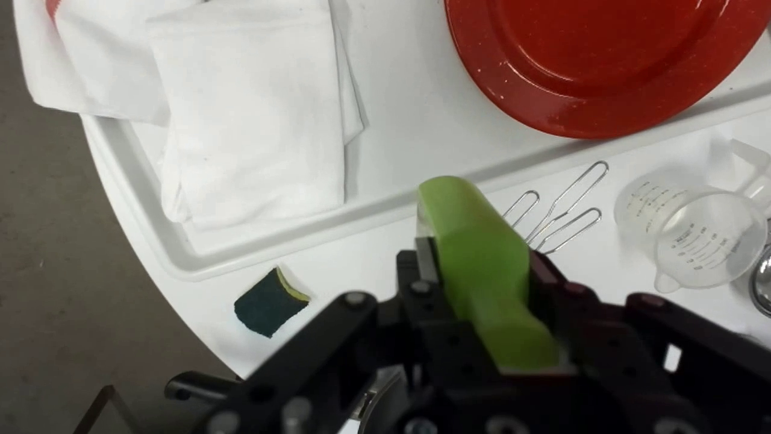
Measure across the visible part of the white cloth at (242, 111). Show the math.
Actual size ~ 15.2 cm
Edge pixels: (171, 117), (354, 102)
Apparent size = sqrt((354 - 171)**2 + (117 - 102)**2) = 184 px
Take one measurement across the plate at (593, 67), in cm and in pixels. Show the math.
Actual size ~ 21.0 cm
Edge pixels: (466, 69), (733, 69)
Apparent size = 733 - 466 = 267 px
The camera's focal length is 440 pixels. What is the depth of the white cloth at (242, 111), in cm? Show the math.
Distance = focal length * actual size / apparent size = 440 * 15.2 / 184 = 36.3 cm
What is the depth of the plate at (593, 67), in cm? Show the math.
Distance = focal length * actual size / apparent size = 440 * 21.0 / 267 = 34.6 cm
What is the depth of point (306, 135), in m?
0.381
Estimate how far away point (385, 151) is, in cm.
40.5
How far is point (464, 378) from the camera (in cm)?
8.7
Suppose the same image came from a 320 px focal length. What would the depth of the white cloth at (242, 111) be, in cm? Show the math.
Distance = focal length * actual size / apparent size = 320 * 15.2 / 184 = 26.4 cm
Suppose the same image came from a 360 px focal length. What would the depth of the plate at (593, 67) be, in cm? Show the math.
Distance = focal length * actual size / apparent size = 360 * 21.0 / 267 = 28.3 cm
